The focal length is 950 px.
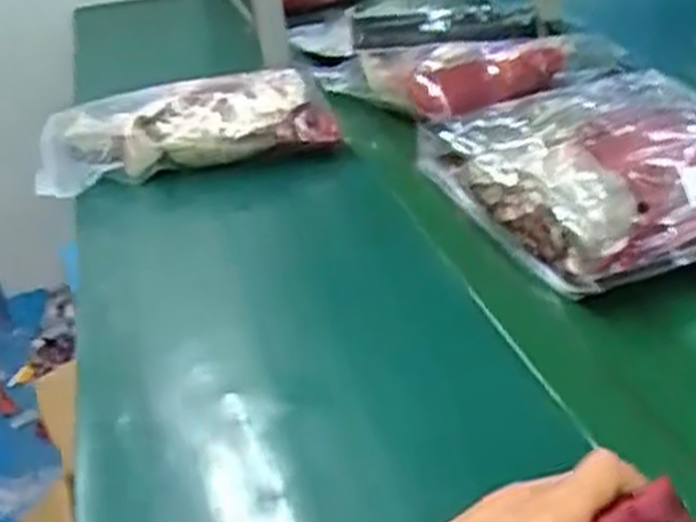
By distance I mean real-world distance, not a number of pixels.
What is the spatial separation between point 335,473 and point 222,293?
54.9 centimetres

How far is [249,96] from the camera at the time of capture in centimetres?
115.9

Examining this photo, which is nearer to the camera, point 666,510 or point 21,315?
point 666,510

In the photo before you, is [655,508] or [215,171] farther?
[215,171]

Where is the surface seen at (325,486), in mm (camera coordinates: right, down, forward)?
(-21, 214, 903)

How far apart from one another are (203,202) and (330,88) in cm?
29.4

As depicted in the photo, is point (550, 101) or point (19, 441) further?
point (19, 441)

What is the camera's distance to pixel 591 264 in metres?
0.771

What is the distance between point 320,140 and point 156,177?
212 mm

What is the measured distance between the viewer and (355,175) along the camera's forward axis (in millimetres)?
1169

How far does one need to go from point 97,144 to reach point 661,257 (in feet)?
2.371

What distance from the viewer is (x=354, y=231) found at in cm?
125.0

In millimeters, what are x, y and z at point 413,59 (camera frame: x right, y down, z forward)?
(87, -269, 1272)

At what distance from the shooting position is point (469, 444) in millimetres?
875

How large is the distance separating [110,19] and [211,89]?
1143 mm

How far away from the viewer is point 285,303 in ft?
4.614

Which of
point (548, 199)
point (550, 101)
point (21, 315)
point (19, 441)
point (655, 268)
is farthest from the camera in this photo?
point (21, 315)

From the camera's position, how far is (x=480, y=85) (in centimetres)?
113.8

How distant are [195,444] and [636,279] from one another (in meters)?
0.369

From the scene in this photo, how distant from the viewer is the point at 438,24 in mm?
1336

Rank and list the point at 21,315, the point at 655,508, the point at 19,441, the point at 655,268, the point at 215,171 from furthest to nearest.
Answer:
the point at 21,315 > the point at 19,441 > the point at 215,171 > the point at 655,268 > the point at 655,508

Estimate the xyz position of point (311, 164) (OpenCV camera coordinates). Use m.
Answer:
(-0.044, -0.117, 1.159)

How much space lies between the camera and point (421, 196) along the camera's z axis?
113.6 cm
